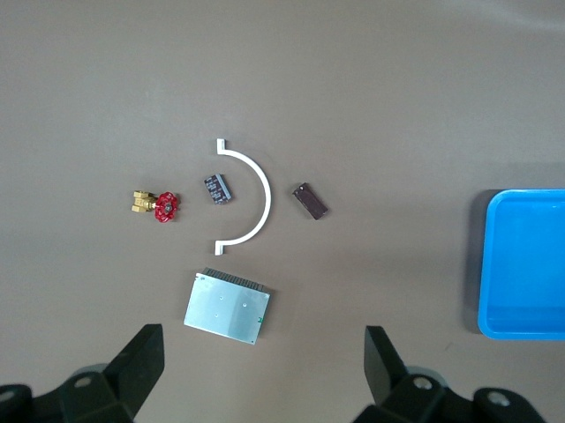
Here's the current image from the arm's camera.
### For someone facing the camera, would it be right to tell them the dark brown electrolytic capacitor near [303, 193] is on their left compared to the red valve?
Yes

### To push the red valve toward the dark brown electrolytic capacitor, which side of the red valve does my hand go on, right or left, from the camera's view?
Left

